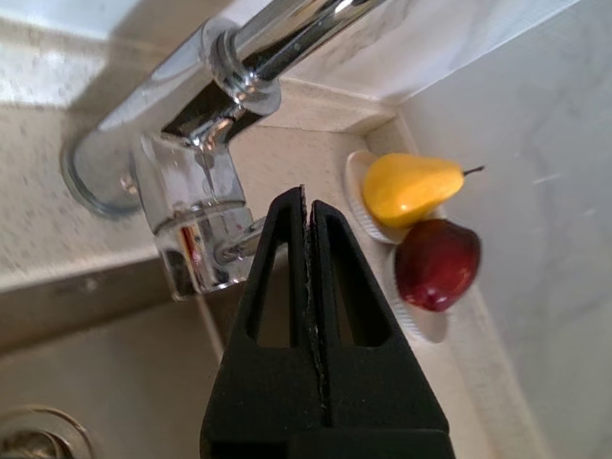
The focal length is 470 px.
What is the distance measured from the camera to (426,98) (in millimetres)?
545

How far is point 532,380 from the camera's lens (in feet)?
1.696

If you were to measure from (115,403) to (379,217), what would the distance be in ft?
1.032

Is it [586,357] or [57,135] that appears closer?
[57,135]

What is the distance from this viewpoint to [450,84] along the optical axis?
53.1 cm

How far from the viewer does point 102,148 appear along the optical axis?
23.2 centimetres

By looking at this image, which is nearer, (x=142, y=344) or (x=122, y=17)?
(x=122, y=17)

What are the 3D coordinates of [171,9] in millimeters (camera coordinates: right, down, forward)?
(-72, -117, 242)

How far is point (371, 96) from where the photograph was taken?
0.497 meters

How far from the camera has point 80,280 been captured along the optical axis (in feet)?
0.798

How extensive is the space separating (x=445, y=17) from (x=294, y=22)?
0.255 m

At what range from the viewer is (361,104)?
0.500 m

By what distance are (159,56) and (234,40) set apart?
91mm

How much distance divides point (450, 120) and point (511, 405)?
1.028 feet

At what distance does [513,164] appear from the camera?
50.5cm

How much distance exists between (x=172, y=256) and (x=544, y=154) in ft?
1.362

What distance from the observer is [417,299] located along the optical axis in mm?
466

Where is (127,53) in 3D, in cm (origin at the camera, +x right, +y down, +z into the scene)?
(-9.9, -9.7, 24.9)

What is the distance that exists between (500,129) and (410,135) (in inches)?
3.75

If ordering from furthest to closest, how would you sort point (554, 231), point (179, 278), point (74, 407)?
point (554, 231)
point (74, 407)
point (179, 278)

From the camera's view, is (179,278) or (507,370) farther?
(507,370)

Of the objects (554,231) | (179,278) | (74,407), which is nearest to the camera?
(179,278)

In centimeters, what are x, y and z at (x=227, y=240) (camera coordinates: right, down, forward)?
(-3.6, 0.5, 21.2)
